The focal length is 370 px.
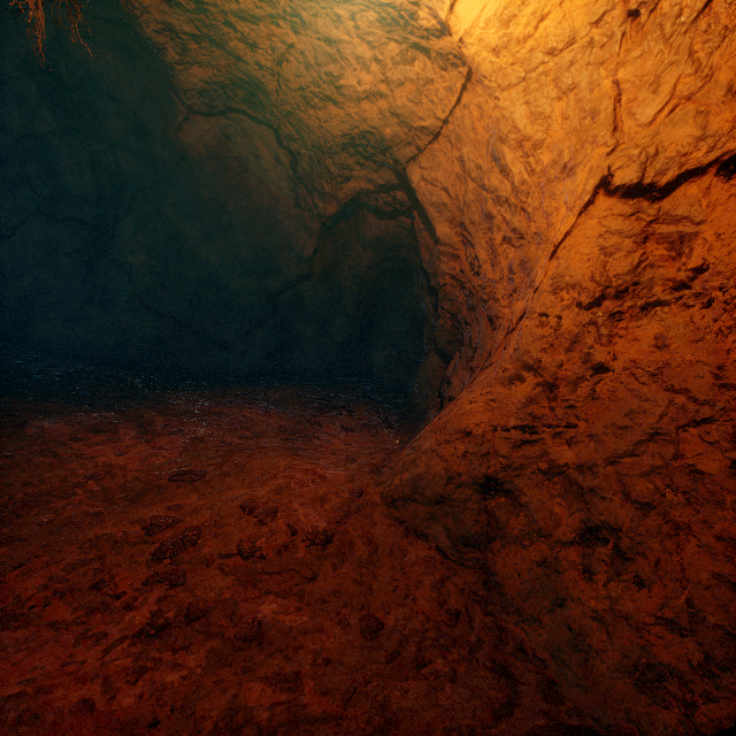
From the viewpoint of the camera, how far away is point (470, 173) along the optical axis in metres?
4.59

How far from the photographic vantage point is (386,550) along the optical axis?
7.85ft

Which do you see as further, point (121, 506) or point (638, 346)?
point (121, 506)

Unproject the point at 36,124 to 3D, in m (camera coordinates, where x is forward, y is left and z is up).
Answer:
(6.42, 5.79, 4.24)

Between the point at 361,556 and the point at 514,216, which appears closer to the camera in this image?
the point at 361,556

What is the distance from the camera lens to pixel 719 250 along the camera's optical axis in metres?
1.66

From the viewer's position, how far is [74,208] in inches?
273

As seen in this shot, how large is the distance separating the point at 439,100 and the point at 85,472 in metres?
5.19

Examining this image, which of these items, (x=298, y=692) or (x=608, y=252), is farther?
(x=608, y=252)

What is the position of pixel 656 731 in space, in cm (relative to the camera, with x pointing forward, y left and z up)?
(122, -95, -121)

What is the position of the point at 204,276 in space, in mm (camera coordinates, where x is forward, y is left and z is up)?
(7422, 3305, 1844)

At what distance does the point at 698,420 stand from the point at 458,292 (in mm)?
4098

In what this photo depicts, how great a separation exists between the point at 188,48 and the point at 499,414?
6.10 metres

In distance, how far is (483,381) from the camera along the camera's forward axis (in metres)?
3.26

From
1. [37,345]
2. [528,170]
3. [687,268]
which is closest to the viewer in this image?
[687,268]

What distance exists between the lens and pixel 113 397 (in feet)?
15.1

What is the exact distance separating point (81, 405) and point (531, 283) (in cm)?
500

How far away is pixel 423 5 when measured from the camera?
11.2ft

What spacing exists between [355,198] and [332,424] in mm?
4211

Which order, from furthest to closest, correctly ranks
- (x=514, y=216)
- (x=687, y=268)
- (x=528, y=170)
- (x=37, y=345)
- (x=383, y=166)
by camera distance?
(x=37, y=345)
(x=383, y=166)
(x=514, y=216)
(x=528, y=170)
(x=687, y=268)

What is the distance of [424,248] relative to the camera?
6.49m

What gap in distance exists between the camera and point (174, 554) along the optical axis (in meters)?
2.05

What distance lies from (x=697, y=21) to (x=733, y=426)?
2237 millimetres
